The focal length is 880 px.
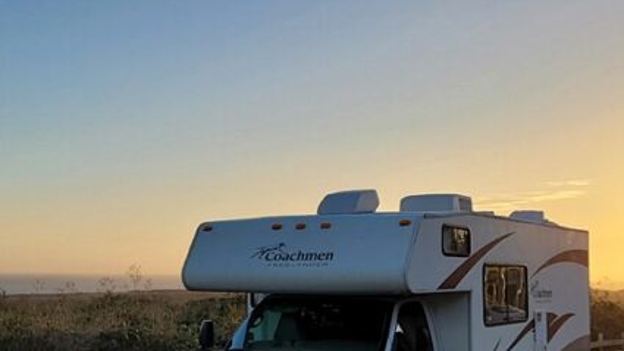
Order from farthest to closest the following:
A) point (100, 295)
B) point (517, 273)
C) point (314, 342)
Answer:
point (100, 295), point (517, 273), point (314, 342)

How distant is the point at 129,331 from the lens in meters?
12.5

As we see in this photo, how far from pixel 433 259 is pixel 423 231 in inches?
13.2

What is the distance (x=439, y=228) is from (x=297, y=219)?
4.84 ft

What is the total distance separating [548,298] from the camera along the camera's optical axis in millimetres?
12110

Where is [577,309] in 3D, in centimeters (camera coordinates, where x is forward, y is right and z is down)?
(1343, 401, 203)

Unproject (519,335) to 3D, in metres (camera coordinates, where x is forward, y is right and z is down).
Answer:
(11.02, 2.58, 2.00)

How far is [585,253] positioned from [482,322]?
4541 millimetres

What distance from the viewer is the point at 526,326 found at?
11283mm

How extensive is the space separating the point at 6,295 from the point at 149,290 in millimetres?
3349

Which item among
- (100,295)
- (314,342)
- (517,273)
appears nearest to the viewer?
(314,342)

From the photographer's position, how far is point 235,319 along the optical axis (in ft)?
54.8

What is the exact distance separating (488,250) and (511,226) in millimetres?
887

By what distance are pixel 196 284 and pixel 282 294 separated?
95 cm

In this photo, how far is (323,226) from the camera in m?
9.03

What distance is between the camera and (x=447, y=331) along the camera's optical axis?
9.69m

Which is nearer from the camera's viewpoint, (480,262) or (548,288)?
(480,262)

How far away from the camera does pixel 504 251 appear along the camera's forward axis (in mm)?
10652

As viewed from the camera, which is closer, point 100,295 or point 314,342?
point 314,342

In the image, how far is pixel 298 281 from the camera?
8.89m

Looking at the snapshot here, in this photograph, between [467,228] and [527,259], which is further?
[527,259]

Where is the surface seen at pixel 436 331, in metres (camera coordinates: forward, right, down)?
(9.67, 1.37, 1.71)

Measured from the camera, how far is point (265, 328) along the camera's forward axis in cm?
943
